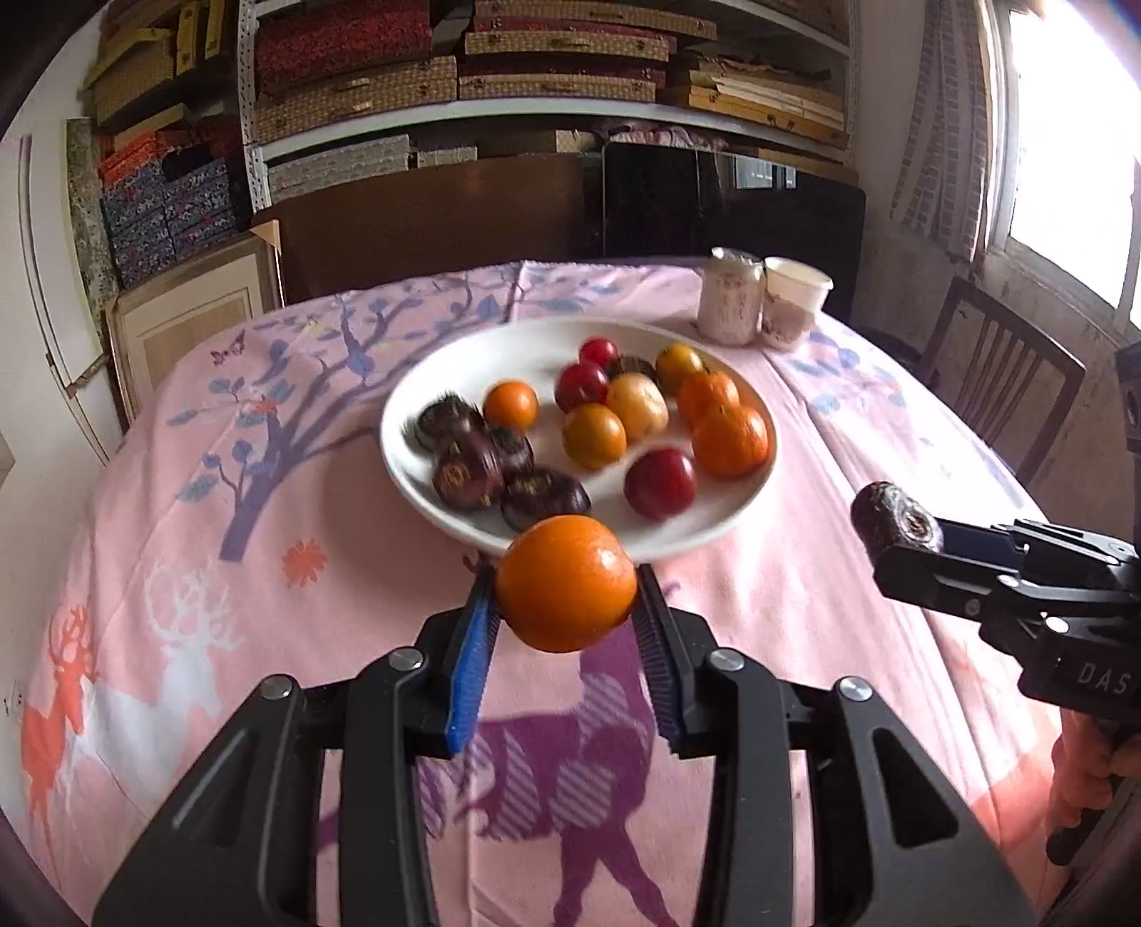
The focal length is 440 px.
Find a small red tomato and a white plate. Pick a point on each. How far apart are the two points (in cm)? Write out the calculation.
Small red tomato: at (659, 490), depth ≈ 21.7 cm
White plate: at (533, 352), depth ≈ 36.0 cm
Offset across the image ≈ 13.2 cm
Depth offset = 36.0 - 21.7 = 14.3 cm
Distance = sqrt(offset across the image^2 + depth offset^2) = sqrt(13.2^2 + 14.3^2) = 19.5 cm
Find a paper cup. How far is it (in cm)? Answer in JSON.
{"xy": [798, 287], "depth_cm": 35.5}
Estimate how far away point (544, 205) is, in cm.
100.2
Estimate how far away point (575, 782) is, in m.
0.14
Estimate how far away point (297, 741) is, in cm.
5.6
